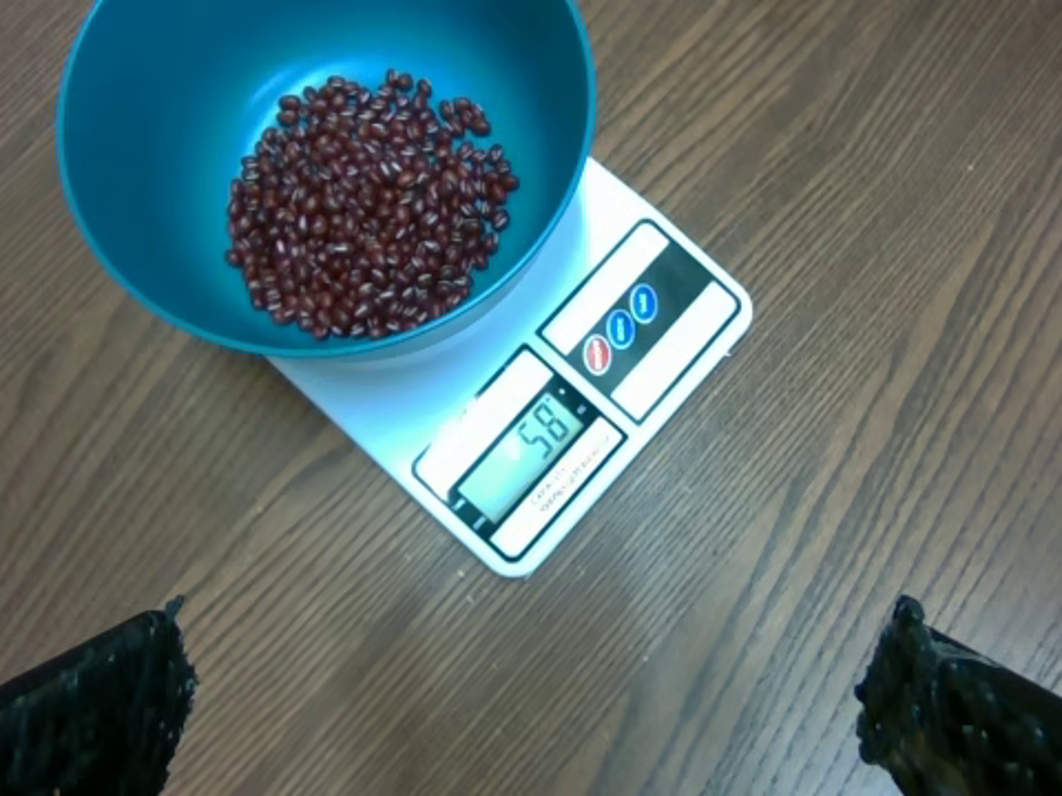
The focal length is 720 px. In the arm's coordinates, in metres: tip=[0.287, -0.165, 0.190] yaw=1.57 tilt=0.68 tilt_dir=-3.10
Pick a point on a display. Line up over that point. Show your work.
Display: at (545, 430)
Spot straight below the gripper: (553, 594)
Gap right in the picture ≈ -0.003 m
Gap up in the picture ≈ 0.063 m
Picture right, in the arm's axes = (cos(yaw), sin(yaw)) = (cos(1.57), sin(1.57)) = (0.001, 1.000)
Picture up, in the arm's axes = (-sin(yaw), cos(yaw)) = (-1.000, 0.001)
Move = gap right × picture right + gap up × picture up = -0.003 × (0.001, 1.000) + 0.063 × (-1.000, 0.001) = (-0.063, -0.003) m
Goal = tip + move = (0.287, -0.165) + (-0.063, -0.003) = (0.224, -0.168) m
Length of the move = √((-0.063)² + (-0.003)²) = 0.063 m
Lined up before moving (within 0.02 m)? 0.063 ≥ 0.02, so no
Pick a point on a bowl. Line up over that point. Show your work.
Bowl: at (186, 65)
Spot straight below the gripper: (553, 594)
Gap right in the picture ≈ -0.134 m
Gap up in the picture ≈ 0.187 m
Picture right, in the arm's axes = (cos(yaw), sin(yaw)) = (cos(1.57), sin(1.57)) = (0.001, 1.000)
Picture up, in the arm's axes = (-sin(yaw), cos(yaw)) = (-1.000, 0.001)
Move = gap right × picture right + gap up × picture up = -0.134 × (0.001, 1.000) + 0.187 × (-1.000, 0.001) = (-0.187, -0.134) m
Goal = tip + move = (0.287, -0.165) + (-0.187, -0.134) = (0.100, -0.299) m
Length of the move = √((-0.187)² + (-0.134)²) = 0.230 m
Lined up before moving (within 0.02 m)? 0.230 ≥ 0.02, so no
